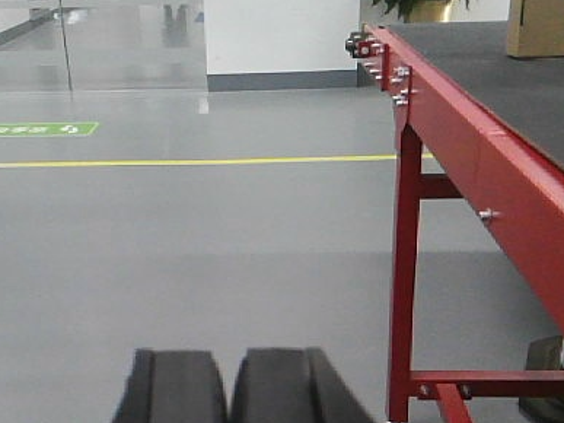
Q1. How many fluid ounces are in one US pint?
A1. 16 US fluid ounces

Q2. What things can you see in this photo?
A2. Red-framed conveyor or table, cardboard box, gray floor, yellow line, green floor marking, plant leaves, dark gripper fingers

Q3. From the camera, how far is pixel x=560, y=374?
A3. 1.49 m

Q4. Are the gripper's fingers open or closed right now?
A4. The gripper looks nearly closed, with only a narrow gap between its two dark fingers.

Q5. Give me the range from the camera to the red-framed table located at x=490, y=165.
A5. 0.85 m

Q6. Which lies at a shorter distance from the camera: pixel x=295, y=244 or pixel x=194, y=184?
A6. Pixel x=295, y=244

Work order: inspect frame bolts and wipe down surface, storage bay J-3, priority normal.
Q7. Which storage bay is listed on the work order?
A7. The work order lists storage bay J-3.

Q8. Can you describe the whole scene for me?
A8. This is an indoor space with a smooth gray floor, crossed by a yellow line and with a green marking on the left. A red metal frame with a dark top runs along the right side, with part of a brown box resting on it. Two dark gripper fingers show at the bottom, and a white wall section and some green leaves are in the background.

